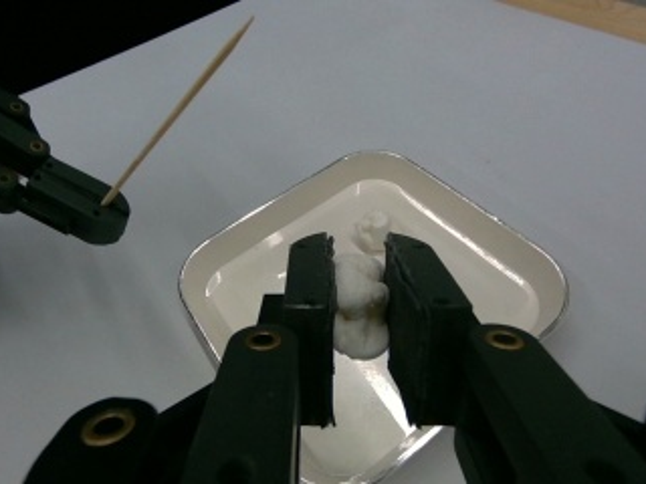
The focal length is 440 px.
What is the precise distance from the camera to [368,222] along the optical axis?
23.3 cm

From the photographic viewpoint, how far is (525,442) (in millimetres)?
50

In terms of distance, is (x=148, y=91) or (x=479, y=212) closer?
(x=479, y=212)

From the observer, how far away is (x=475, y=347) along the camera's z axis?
0.218ft

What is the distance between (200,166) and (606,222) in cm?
26.0

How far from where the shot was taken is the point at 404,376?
0.082 meters

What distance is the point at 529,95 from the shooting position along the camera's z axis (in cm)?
31.2

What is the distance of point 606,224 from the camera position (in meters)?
0.232

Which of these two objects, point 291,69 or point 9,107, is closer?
point 9,107

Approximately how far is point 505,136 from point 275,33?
0.883ft

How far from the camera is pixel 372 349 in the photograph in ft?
0.297

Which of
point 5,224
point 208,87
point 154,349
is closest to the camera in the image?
point 154,349

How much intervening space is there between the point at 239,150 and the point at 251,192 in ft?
0.164

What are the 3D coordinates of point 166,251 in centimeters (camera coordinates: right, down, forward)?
(-9.7, 0.6, 27.0)

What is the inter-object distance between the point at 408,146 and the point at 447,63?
0.107 metres

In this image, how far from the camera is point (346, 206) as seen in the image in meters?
0.268

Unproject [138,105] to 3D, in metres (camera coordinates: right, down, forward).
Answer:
(-0.166, -0.122, 0.390)
